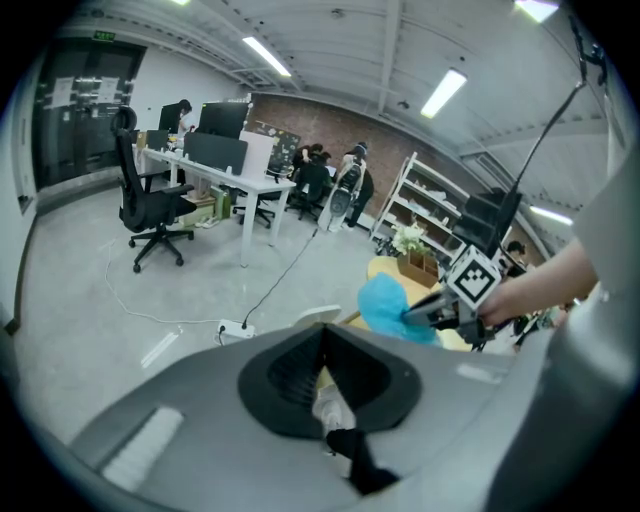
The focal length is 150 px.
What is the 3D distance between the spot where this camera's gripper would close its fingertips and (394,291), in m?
0.244

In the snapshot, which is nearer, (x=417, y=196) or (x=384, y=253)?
(x=384, y=253)

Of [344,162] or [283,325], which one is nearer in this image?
[283,325]

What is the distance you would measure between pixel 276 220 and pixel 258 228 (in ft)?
1.739

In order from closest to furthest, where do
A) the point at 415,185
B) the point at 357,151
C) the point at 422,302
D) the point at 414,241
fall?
1. the point at 422,302
2. the point at 414,241
3. the point at 357,151
4. the point at 415,185

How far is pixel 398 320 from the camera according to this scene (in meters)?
0.277

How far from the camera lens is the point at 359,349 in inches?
2.69

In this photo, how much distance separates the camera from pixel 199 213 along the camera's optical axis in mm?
1467

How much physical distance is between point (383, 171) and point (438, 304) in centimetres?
375.4

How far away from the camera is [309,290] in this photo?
137.8cm

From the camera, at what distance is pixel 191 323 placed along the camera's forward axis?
717 millimetres

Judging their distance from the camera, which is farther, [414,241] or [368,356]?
[414,241]

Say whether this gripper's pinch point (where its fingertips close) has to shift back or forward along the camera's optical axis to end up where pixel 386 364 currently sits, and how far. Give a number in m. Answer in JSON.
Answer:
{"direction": "back", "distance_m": 0.059}

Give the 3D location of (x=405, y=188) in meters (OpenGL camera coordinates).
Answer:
(1.932, 1.395, -3.057)

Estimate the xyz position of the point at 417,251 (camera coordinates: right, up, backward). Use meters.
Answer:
(0.507, -0.011, -0.716)

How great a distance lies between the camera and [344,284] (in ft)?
5.375

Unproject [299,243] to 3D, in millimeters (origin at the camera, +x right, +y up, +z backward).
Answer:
(-292, 80, -2030)

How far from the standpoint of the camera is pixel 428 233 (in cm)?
312.7

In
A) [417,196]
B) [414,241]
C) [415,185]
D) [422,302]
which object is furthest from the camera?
[417,196]

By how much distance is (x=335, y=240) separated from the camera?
2.536 m

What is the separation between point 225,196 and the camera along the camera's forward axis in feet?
5.612

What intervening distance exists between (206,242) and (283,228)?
110.2cm

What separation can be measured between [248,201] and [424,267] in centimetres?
116.8

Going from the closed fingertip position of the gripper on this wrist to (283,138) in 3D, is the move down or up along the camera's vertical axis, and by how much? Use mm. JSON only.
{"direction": "up", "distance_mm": 885}

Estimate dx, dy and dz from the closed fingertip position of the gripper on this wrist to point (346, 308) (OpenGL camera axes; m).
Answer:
(0.231, -0.503, -1.241)

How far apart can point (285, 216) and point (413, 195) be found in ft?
9.422

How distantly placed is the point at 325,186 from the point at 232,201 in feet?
5.779
